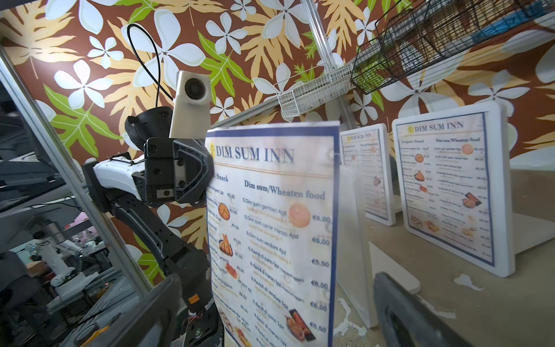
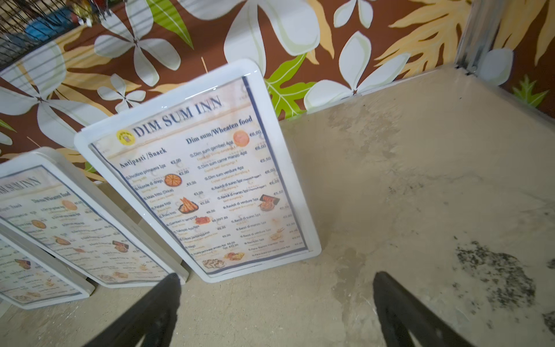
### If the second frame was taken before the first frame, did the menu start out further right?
No

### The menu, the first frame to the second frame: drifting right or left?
Left

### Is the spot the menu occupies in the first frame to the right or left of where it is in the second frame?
Right

